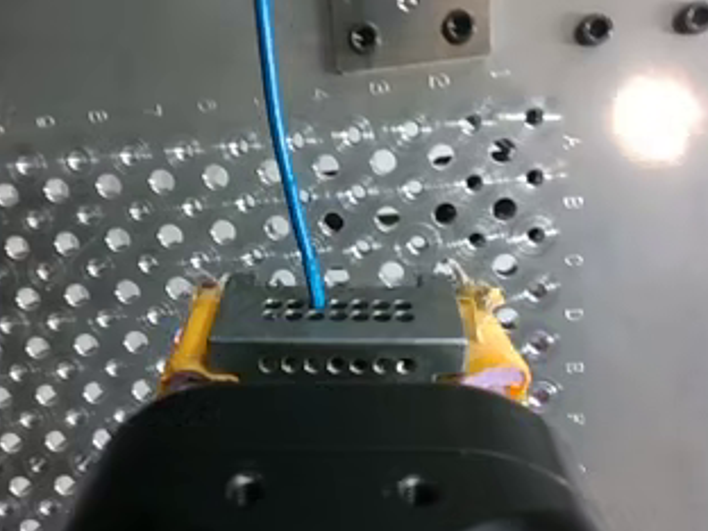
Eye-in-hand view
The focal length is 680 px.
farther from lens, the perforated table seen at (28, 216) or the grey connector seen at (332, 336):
the perforated table
